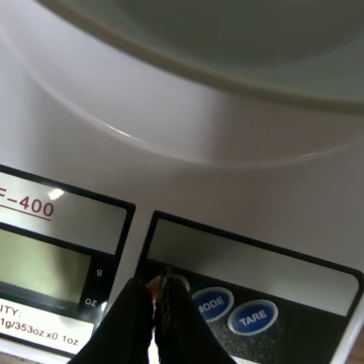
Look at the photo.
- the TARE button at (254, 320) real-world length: 1.6 cm
